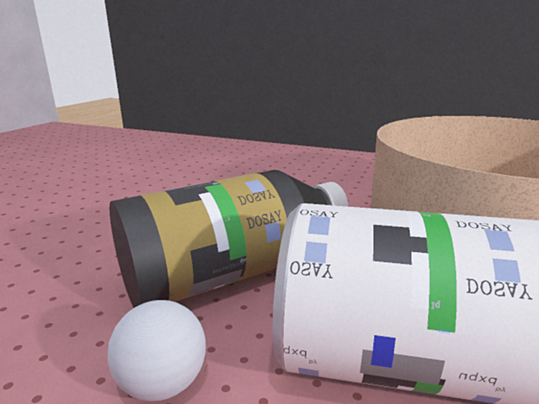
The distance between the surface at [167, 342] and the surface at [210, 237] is 66 millimeters.
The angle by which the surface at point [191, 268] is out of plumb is 1°.
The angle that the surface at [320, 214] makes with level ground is 2°.
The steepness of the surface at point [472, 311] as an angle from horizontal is 60°.
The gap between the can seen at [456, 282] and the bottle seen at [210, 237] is 19 millimeters.
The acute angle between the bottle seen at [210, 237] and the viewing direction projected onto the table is 59°.
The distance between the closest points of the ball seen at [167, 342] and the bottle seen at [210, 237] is 15 millimeters.
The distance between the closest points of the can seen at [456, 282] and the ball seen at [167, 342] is 30 millimeters.
